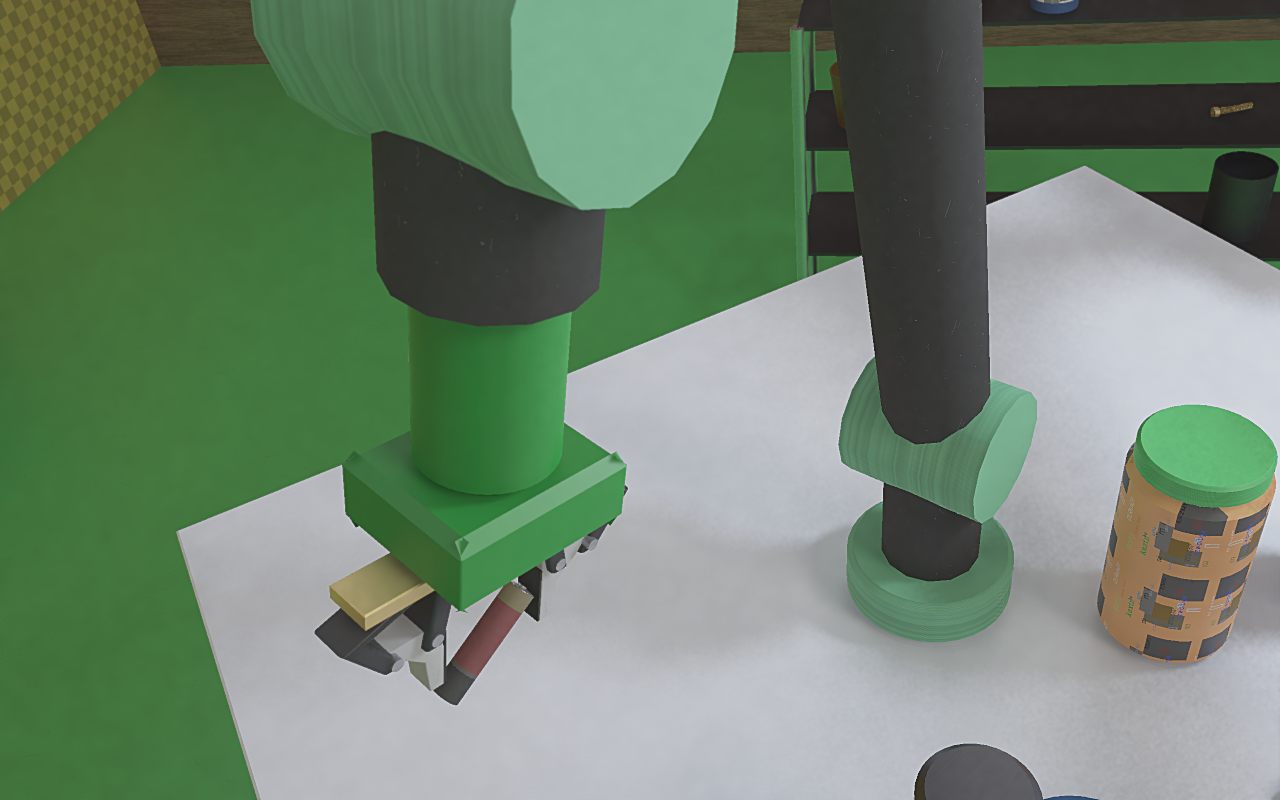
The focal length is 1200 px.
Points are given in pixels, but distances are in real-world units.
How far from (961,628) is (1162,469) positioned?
159 millimetres

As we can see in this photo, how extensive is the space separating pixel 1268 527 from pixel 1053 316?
0.254 m

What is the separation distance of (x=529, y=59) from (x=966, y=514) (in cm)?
48.5

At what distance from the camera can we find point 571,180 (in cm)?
25.7

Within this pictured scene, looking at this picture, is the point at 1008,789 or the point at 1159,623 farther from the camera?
the point at 1159,623

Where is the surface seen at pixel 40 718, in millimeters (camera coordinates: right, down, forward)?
(-972, 516, 1947)

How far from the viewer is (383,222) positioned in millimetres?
296

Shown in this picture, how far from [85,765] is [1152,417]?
1.754m

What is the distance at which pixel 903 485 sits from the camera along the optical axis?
26.61 inches

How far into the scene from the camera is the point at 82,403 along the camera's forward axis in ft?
8.526

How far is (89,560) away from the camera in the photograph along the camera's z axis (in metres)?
2.219

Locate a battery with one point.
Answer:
(484,641)

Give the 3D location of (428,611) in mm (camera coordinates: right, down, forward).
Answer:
(-64, 64, 362)

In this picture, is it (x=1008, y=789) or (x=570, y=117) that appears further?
(x=1008, y=789)

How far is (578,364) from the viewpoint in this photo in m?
2.516

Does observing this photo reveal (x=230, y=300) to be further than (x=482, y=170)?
Yes

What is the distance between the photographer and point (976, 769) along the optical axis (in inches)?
20.26

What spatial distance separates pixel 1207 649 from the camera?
2.265ft
